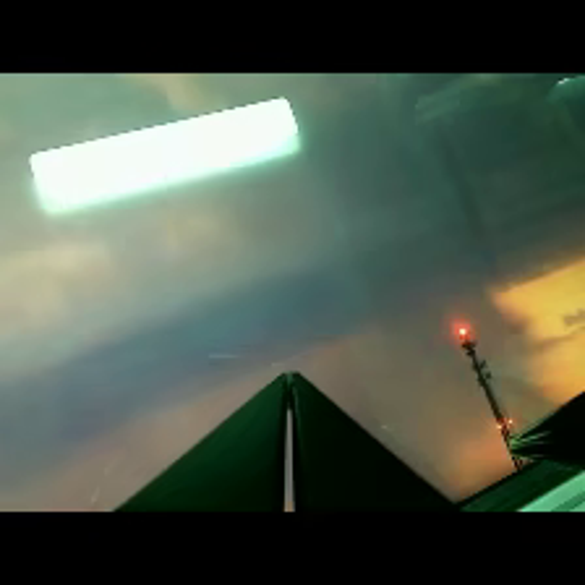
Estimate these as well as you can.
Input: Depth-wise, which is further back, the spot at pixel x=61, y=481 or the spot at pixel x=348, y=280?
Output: the spot at pixel x=348, y=280
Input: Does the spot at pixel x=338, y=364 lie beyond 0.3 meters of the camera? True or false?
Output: true
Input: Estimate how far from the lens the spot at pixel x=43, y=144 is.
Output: 0.447 meters
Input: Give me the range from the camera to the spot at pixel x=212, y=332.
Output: 0.461 meters
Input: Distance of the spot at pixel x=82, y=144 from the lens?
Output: 0.456 meters
